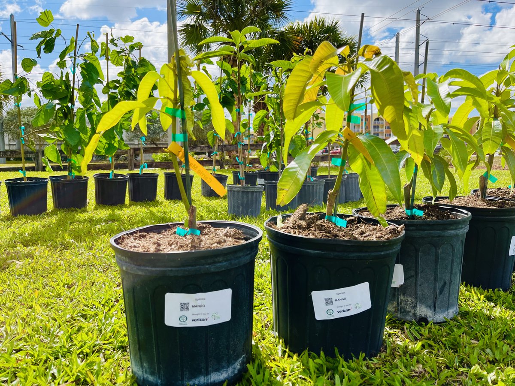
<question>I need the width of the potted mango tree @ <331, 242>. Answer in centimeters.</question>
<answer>Roughly 27.8 centimeters.</answer>
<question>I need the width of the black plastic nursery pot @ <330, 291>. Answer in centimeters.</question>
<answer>Roughly 32.5 centimeters.</answer>
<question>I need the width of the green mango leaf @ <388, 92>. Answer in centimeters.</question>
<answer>Roughly 6.0 centimeters.</answer>
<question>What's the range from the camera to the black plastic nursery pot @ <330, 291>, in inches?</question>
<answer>Its depth is about 39.0 inches.</answer>
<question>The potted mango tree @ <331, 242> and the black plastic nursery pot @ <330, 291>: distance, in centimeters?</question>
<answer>It's about 11.0 centimeters.</answer>
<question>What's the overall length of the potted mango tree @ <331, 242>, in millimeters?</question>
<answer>It's 639 millimeters long.</answer>
